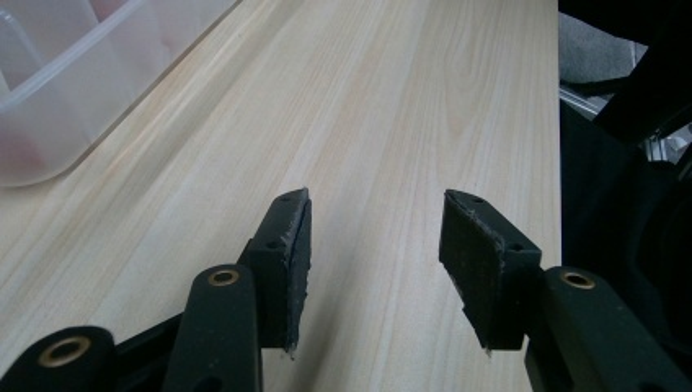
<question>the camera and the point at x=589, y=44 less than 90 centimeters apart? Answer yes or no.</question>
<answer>no</answer>
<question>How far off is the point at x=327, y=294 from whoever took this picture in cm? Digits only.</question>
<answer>14.6</answer>
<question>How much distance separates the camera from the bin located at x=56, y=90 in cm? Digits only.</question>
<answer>11.4</answer>
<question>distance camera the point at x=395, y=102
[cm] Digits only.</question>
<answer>20.4</answer>
